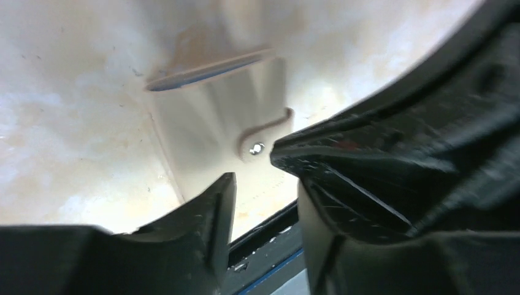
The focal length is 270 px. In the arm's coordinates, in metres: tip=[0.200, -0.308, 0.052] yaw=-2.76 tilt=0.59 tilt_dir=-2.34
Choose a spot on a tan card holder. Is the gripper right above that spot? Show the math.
Tan card holder: pixel (214, 129)
Where the gripper would land: (242, 156)
Error right in the picture ≈ -0.015 m
Error up in the picture ≈ 0.023 m
Picture right, in the arm's axes = (cos(yaw), sin(yaw)) = (cos(-2.76), sin(-2.76)) = (-0.928, -0.372)
Picture up, in the arm's axes = (-sin(yaw), cos(yaw)) = (0.372, -0.928)
Move = error right × picture right + error up × picture up = -0.015 × (-0.928, -0.372) + 0.023 × (0.372, -0.928) = (0.022, -0.016) m
Target = tip + move = (0.200, -0.308) + (0.022, -0.016) = (0.222, -0.324) m
Length of the move = √(0.022² + (-0.016)²) = 0.027 m
Lined up (within 0.02 m)? 0.027 ≥ 0.02, so no
